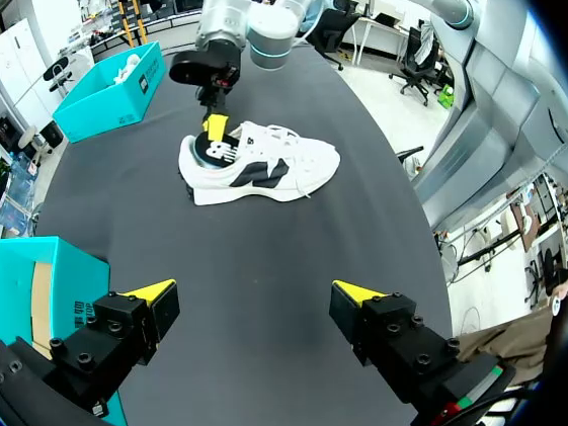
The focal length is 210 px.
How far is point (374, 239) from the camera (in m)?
0.345
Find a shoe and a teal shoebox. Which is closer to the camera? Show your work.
Shoe: pixel (278, 165), depth ≈ 33.9 cm
Teal shoebox: pixel (98, 106), depth ≈ 42.6 cm
Compare the depths: 33.9 < 42.6
Closer: shoe
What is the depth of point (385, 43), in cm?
247.6
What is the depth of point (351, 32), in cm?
236.9
